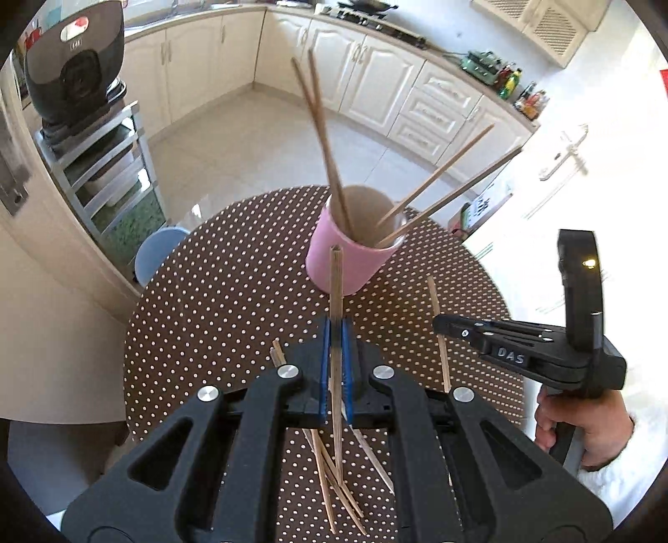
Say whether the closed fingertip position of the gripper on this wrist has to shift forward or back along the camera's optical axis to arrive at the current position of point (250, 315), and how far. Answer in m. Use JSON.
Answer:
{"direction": "forward", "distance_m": 0.134}

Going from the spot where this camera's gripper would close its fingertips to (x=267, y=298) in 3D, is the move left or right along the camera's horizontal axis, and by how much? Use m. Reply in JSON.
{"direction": "left", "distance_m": 0.077}

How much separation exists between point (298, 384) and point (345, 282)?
0.20 metres

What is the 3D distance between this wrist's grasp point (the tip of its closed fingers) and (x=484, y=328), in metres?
0.13

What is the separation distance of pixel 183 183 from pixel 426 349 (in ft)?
4.38

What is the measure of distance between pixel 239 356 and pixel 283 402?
20.3 centimetres

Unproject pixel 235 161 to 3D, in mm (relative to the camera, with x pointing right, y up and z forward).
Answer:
(-564, 534, 1300)

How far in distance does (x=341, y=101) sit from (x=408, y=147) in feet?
1.94

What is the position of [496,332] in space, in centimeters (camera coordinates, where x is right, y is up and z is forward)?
(12.1, -5.7, 16.0)

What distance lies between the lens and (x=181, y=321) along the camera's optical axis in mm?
237

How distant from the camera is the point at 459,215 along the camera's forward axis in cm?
137.1

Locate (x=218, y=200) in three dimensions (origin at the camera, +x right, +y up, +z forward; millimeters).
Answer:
(-575, 277, 1152)

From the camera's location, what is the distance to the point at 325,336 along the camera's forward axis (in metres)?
0.10

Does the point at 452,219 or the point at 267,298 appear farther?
the point at 452,219

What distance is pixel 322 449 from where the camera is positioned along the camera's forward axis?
208 millimetres

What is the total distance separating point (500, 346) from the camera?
0.14m

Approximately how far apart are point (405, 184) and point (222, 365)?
1561 millimetres

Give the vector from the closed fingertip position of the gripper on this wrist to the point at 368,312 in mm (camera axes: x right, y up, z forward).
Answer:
(40, -33, 176)

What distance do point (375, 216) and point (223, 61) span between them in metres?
1.83

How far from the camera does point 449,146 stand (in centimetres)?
152.3

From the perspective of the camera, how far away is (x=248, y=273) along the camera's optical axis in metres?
0.29

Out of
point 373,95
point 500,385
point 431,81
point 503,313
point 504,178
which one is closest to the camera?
point 500,385

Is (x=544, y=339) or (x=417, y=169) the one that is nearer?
(x=544, y=339)

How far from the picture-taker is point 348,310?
30.0cm

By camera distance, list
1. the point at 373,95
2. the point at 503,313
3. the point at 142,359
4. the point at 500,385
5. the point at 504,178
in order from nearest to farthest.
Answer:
1. the point at 142,359
2. the point at 500,385
3. the point at 503,313
4. the point at 504,178
5. the point at 373,95

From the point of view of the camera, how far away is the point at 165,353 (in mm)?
215

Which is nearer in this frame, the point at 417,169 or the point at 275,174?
the point at 275,174
